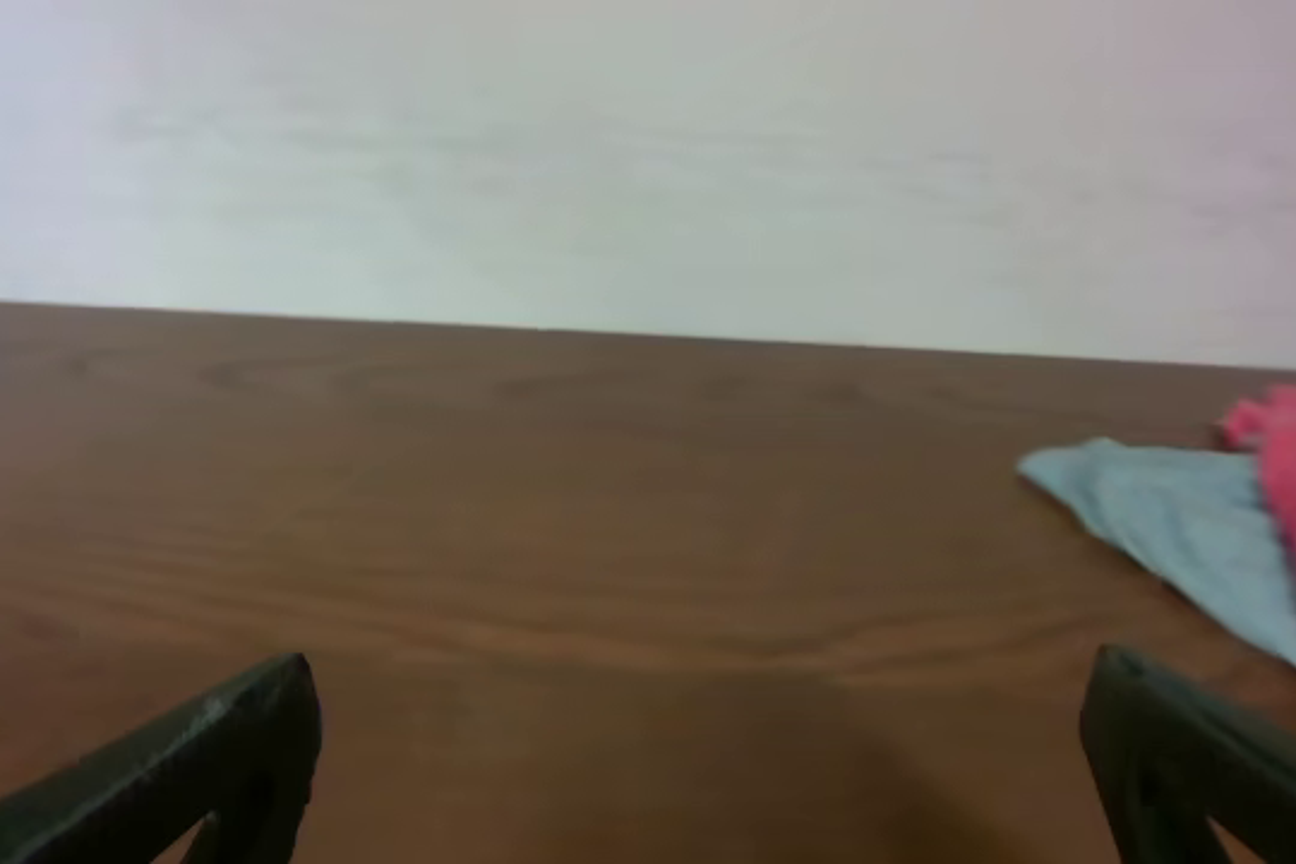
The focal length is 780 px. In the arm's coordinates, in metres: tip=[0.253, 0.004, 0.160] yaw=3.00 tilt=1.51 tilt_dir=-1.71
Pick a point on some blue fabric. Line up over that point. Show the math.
Blue fabric: pixel (1167, 502)
Going straight down, the gripper lands: below the picture
Error right in the picture ≈ 0.268 m
Error up in the picture ≈ 0.298 m
Picture right, in the arm's axes = (cos(yaw), sin(yaw)) = (cos(3.00), sin(3.00)) = (-0.990, 0.141)
Picture up, in the arm's axes = (-sin(yaw), cos(yaw)) = (-0.141, -0.990)
Move = error right × picture right + error up × picture up = 0.268 × (-0.990, 0.141) + 0.298 × (-0.141, -0.990) = (-0.307, -0.257) m
Goal = tip + move = (0.253, 0.004) + (-0.307, -0.257) = (-0.054, -0.253) m
Distance to move = √((-0.307)² + (-0.257)²) = 0.400 m
Already lined up (within 0.02 m)? 0.400 ≥ 0.02, so no
